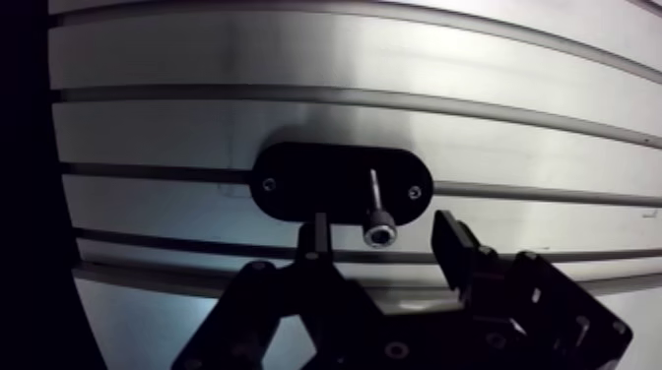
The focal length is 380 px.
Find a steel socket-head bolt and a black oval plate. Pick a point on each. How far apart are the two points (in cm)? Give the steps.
Steel socket-head bolt: pixel (376, 209), depth ≈ 18.2 cm
Black oval plate: pixel (304, 182), depth ≈ 20.6 cm
Offset in the image plane ≈ 3.8 cm
Depth offset = 20.6 - 18.2 = 2.4 cm
Total distance = sqrt(offset in the image plane^2 + depth offset^2) = sqrt(3.8^2 + 2.4^2) = 4.5 cm
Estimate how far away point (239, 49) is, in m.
0.192
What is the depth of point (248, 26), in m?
0.187
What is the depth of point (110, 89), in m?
0.201
